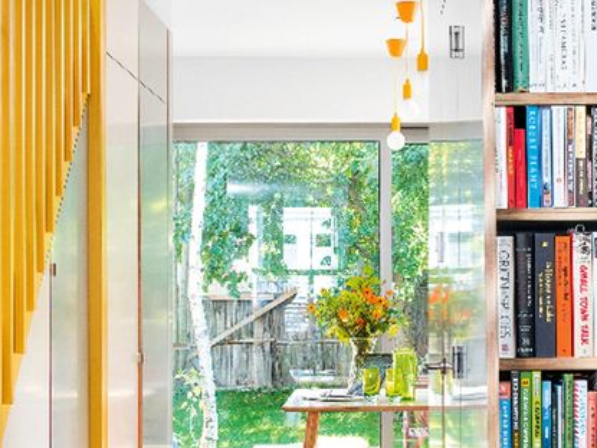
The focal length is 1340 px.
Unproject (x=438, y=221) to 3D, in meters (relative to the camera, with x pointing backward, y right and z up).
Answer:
(-3.89, 0.40, 0.01)

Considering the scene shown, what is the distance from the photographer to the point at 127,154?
16.1ft

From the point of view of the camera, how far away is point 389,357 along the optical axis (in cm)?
747

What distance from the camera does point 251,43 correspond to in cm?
743

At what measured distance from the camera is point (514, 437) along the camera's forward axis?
2.61 meters

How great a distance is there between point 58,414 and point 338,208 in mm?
3994

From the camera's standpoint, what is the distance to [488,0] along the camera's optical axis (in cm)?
260

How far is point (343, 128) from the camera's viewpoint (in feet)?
25.8

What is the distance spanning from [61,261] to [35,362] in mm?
433

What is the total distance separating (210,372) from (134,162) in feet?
9.95

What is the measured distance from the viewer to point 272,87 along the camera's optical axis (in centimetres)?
777

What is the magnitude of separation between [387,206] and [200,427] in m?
1.68

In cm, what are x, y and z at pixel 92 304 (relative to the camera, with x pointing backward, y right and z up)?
(-455, -68, -27)

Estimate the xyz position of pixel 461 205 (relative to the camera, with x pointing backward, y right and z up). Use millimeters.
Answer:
(-3096, 376, 43)

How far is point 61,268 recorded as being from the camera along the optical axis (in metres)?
4.07

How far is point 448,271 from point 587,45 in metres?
1.00

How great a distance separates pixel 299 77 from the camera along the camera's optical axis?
7.77 m
